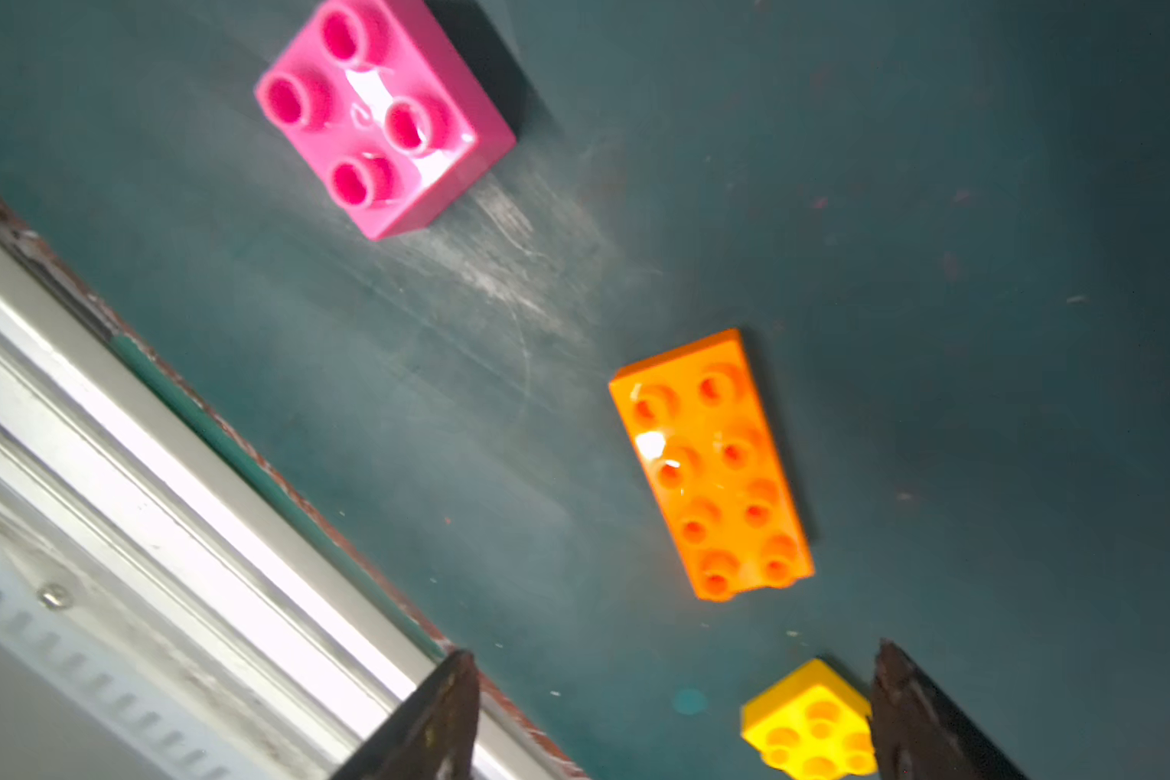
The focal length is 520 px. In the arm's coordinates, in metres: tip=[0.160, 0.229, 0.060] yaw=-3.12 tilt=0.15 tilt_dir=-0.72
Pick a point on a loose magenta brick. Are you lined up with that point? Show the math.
Loose magenta brick: at (386, 101)
Spot straight below the gripper: (689, 552)
Error right in the image ≈ -0.058 m
Error up in the image ≈ 0.094 m
Image right, in the arm's axes = (cos(yaw), sin(yaw)) = (cos(-3.12), sin(-3.12)) = (-1.000, -0.022)
Image up, in the arm's axes = (-sin(yaw), cos(yaw)) = (0.022, -1.000)
Move = error right · image right + error up · image up = -0.058 · (-1.000, -0.022) + 0.094 · (0.022, -1.000) = (0.060, -0.093) m
Goal = tip + move = (0.160, 0.229) + (0.060, -0.093) = (0.220, 0.136) m
Length of the move = √(0.060² + (-0.093)²) = 0.111 m
Lined up (within 0.02 m)? 0.111 ≥ 0.02, so no
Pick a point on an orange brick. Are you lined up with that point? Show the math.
Orange brick: at (711, 464)
Spot straight below the gripper: (689, 552)
Error right in the image ≈ 0.005 m
Error up in the image ≈ 0.024 m
Image right, in the arm's axes = (cos(yaw), sin(yaw)) = (cos(-3.12), sin(-3.12)) = (-1.000, -0.022)
Image up, in the arm's axes = (-sin(yaw), cos(yaw)) = (0.022, -1.000)
Move = error right · image right + error up · image up = 0.005 · (-1.000, -0.022) + 0.024 · (0.022, -1.000) = (-0.004, -0.024) m
Goal = tip + move = (0.160, 0.229) + (-0.004, -0.024) = (0.156, 0.205) m
Length of the move = √((-0.004)² + (-0.024)²) = 0.024 m
Lined up (within 0.02 m)? 0.024 ≥ 0.02, so no
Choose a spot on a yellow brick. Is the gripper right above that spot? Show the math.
Yellow brick: at (812, 726)
Spot straight below the gripper: (689, 552)
Error right in the image ≈ 0.038 m
Error up in the image ≈ -0.058 m
Image right, in the arm's axes = (cos(yaw), sin(yaw)) = (cos(-3.12), sin(-3.12)) = (-1.000, -0.022)
Image up, in the arm's axes = (-sin(yaw), cos(yaw)) = (0.022, -1.000)
Move = error right · image right + error up · image up = 0.038 · (-1.000, -0.022) + (-0.058) · (0.022, -1.000) = (-0.039, 0.057) m
Goal = tip + move = (0.160, 0.229) + (-0.039, 0.057) = (0.121, 0.286) m
Length of the move = √((-0.039)² + 0.057²) = 0.069 m
Lined up (within 0.02 m)? 0.069 ≥ 0.02, so no
